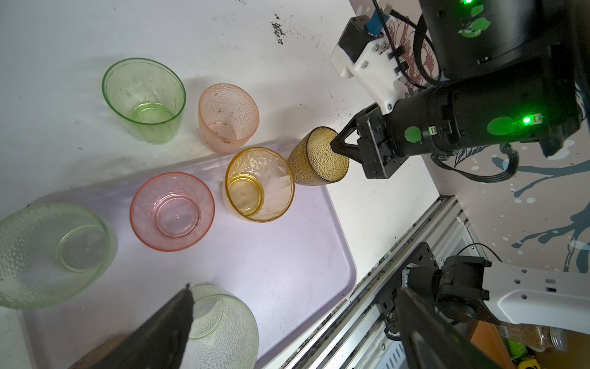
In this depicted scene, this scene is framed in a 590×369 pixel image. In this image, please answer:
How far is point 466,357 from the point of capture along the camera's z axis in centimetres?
6.0

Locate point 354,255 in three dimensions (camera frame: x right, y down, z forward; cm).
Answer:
(11.4, 13.4, 39.3)

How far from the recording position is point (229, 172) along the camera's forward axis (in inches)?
8.96

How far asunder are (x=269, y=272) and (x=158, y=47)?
1.170 ft

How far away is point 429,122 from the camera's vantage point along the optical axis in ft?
0.593

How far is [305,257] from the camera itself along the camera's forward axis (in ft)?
1.127

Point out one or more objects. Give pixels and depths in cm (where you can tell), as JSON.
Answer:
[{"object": "clear green tumbler", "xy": [143, 99]}, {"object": "amber faceted tumbler", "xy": [258, 185], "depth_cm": 32.8}]

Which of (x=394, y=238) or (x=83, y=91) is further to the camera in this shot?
(x=394, y=238)

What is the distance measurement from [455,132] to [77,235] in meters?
0.382

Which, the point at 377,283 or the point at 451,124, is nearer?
the point at 451,124

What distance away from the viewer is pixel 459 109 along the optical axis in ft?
0.531

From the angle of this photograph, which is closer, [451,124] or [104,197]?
[451,124]

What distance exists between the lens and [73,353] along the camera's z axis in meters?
0.207

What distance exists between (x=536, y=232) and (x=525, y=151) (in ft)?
0.633

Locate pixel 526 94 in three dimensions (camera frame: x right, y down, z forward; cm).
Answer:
(14.9, -5.1, 13.3)

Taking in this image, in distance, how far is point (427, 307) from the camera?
0.260ft

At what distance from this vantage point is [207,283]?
273 mm

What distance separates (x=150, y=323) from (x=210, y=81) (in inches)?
13.51
